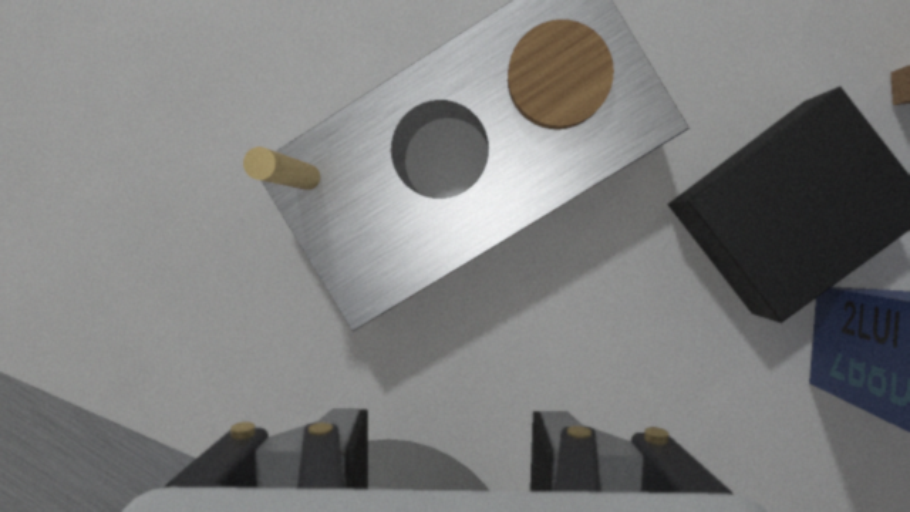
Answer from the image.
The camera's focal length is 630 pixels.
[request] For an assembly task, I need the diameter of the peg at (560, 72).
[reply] 3.5 cm.
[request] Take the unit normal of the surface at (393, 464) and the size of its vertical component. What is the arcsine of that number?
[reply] 0 deg.
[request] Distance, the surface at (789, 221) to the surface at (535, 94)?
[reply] 10.1 cm.
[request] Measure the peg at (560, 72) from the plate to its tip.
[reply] 0.9 cm.
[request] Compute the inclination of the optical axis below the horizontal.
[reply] 86 deg.
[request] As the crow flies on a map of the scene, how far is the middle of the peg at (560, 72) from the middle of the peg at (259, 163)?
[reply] 9.3 cm.
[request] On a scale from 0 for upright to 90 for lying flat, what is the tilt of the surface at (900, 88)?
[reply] 0 deg.
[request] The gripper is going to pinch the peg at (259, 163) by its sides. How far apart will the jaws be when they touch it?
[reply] 0.9 cm.
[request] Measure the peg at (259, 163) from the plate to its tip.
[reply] 4.5 cm.
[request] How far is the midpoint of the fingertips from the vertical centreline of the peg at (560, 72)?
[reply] 10.8 cm.
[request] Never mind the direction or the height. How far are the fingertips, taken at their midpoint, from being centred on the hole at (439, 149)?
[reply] 8.0 cm.
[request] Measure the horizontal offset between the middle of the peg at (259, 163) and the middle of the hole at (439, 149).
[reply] 4.8 cm.
